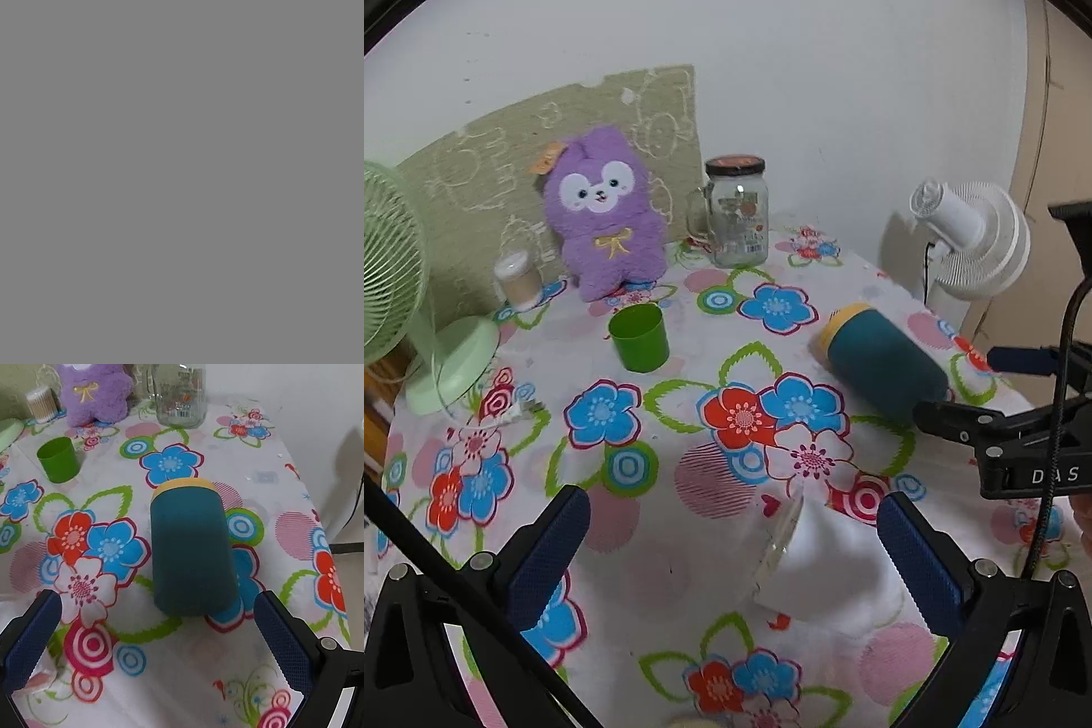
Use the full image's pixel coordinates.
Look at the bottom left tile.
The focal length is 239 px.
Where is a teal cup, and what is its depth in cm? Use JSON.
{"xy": [190, 551], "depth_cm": 16.9}
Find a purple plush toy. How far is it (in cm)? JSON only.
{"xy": [90, 374], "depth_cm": 32.9}
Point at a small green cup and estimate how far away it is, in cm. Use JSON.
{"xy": [58, 458], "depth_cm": 28.1}
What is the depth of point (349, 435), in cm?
45.2
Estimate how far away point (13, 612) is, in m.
0.15
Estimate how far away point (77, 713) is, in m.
0.14
